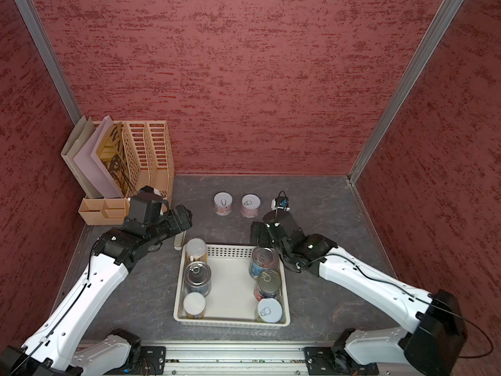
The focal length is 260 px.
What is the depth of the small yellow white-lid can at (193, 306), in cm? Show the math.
Opposite edges: (193, 292), (193, 319)
Real span: about 7.9 cm
Apparent span = 319 - 292 = 27 px
Depth = focal length * real span / apparent span = 260 * 7.9 / 27 = 76.1 cm
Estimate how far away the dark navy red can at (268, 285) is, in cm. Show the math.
Opposite edges: (255, 285), (282, 285)
Real span: about 8.1 cm
Apparent span = 282 - 255 = 27 px
Depth = focal length * real span / apparent span = 260 * 8.1 / 27 = 78.0 cm
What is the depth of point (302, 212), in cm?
110.7
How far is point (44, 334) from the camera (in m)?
0.401
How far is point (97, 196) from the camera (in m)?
1.018
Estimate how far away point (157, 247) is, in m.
0.991
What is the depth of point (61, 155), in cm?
86.6
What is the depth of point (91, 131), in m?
0.977
